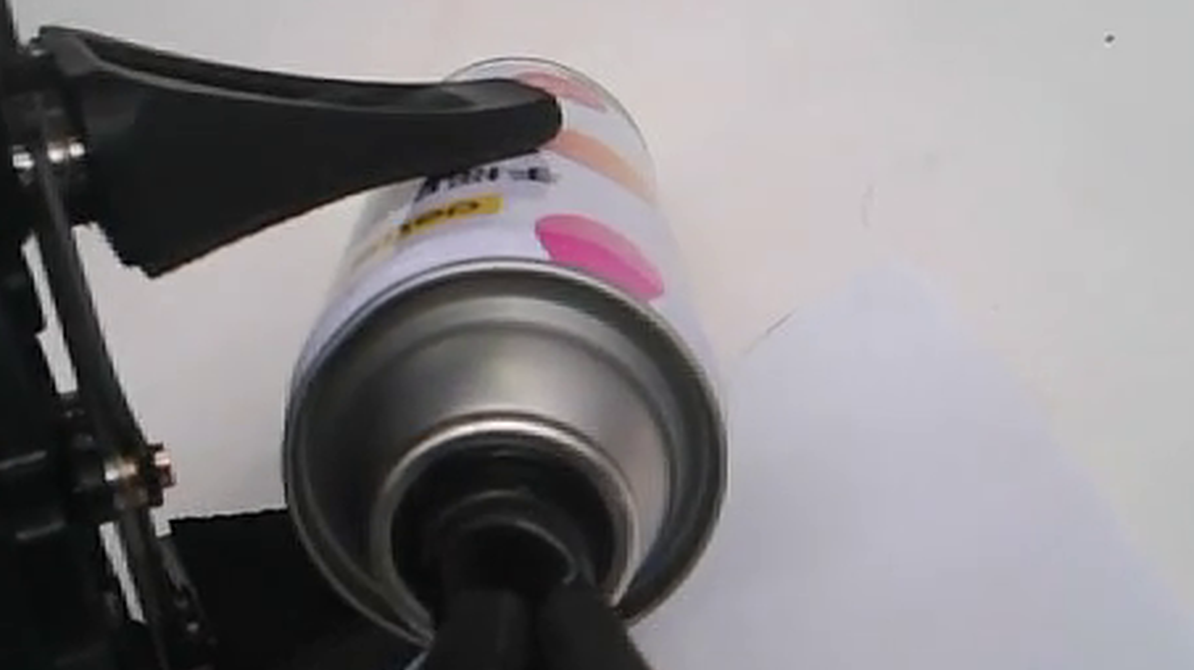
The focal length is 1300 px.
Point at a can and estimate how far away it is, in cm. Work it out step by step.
Position in the image: (504, 320)
Edge pixels: (300, 365), (698, 325)
Apparent size = √((698 − 300)² + (365 − 325)²) = 400 px
Real size ≈ 5.0 cm
Depth = focal length × real size ÷ apparent size = 1300 × 5.0 ÷ 400 = 16.2 cm
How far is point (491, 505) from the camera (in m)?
0.143
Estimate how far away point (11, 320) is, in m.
0.168
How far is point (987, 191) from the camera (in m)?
0.325
